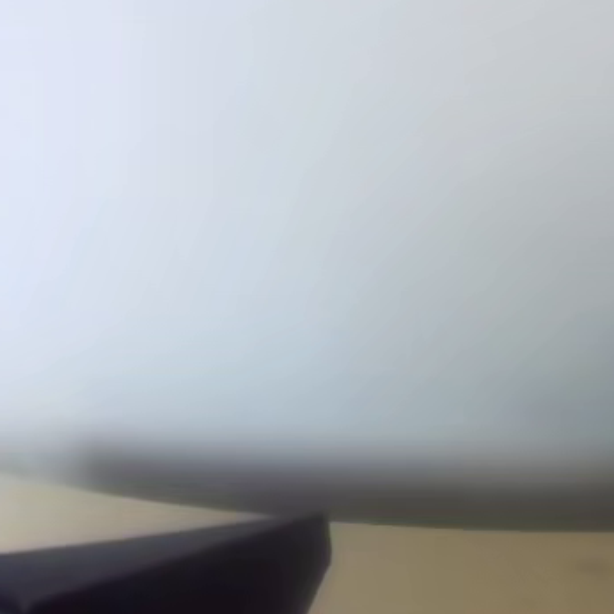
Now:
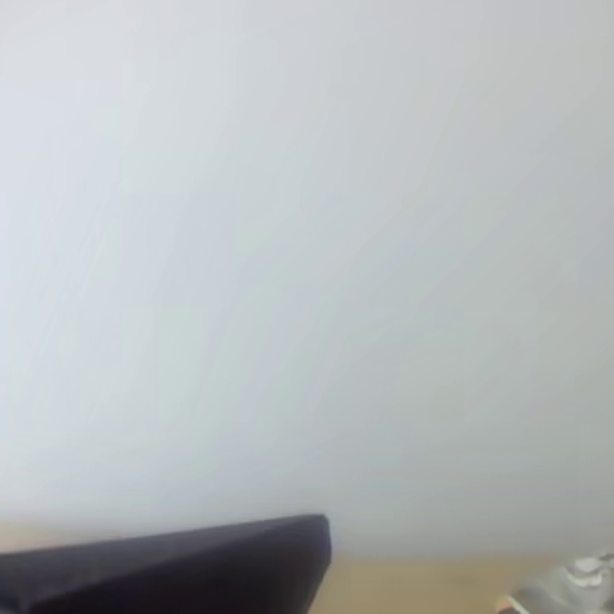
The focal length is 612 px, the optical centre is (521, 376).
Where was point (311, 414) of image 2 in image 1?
[395, 315]
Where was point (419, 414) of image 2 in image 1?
[532, 316]
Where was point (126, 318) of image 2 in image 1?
[150, 213]
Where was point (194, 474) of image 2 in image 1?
[257, 382]
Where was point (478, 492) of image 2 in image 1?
[598, 402]
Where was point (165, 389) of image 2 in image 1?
[210, 291]
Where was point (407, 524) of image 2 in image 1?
[513, 433]
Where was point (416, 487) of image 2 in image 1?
[525, 395]
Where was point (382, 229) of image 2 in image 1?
[478, 85]
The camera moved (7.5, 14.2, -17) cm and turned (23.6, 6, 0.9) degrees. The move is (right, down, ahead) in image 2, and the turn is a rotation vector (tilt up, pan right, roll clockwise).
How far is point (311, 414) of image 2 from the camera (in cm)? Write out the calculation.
In image 1: (395, 315)
Lens distortion: too large to triangulate
Depth by eye: about 75.0 cm
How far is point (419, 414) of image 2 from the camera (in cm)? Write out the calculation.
In image 1: (532, 316)
Lens distortion: small
Corrected for the turn = (532, 316) rotated by (-23.6, -6, -0.9) degrees = (467, 576)
Disparity in y = 576 - 414 = 162 px
Pixels from centre = 576 - 376 = 200 px
Depth = (focal length * move down - pixels from centre * move ahead) / disparity = (612 * 14.2 - 200 * (-17)) / 162 = (8690.4 - (-3400)) / 162 = 12090.4 / 162 = 74.6 cm
